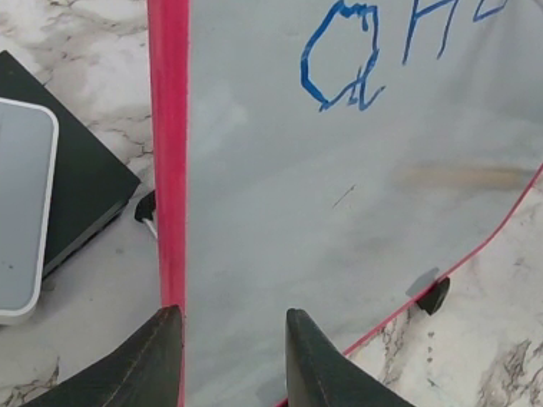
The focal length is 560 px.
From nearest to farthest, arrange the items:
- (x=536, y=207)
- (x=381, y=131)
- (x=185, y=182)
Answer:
(x=185, y=182) < (x=381, y=131) < (x=536, y=207)

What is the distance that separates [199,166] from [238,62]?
2.5 cm

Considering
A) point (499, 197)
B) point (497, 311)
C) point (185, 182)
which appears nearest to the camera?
point (185, 182)

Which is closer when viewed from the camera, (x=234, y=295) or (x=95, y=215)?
(x=234, y=295)

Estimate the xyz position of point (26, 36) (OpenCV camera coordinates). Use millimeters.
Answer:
(-154, -105, 357)

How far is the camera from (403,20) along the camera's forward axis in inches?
5.65

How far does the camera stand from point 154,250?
0.34 metres

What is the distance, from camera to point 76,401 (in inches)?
3.26

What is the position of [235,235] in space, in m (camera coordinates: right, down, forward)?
(-0.010, 0.009, 0.156)

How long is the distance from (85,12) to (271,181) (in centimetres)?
28.9

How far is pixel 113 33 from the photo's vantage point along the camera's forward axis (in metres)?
0.39

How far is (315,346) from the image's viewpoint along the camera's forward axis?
11.3 centimetres

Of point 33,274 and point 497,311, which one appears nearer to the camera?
point 33,274

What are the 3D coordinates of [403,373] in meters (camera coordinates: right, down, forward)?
(0.093, 0.120, 0.391)

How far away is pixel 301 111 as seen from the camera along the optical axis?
0.14m

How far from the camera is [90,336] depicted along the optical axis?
0.31 m

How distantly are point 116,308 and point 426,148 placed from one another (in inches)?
7.96

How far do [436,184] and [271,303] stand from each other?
92 millimetres

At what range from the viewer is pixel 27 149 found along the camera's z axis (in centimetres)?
26.0

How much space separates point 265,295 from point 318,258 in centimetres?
2.5

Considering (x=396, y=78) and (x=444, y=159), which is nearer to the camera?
(x=396, y=78)

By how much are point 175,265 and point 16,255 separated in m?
0.13

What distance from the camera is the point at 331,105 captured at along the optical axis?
0.480 feet
